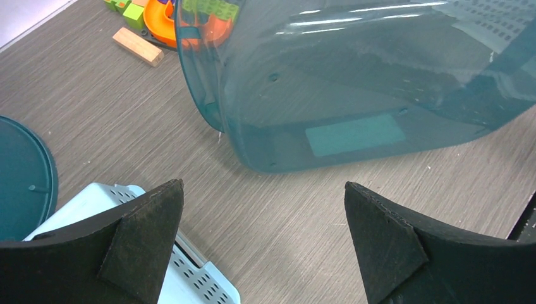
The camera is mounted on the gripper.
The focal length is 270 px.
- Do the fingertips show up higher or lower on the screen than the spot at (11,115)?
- Lower.
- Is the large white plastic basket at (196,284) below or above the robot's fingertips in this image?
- Below.
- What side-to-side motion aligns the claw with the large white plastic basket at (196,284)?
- Left by 6.8 centimetres.
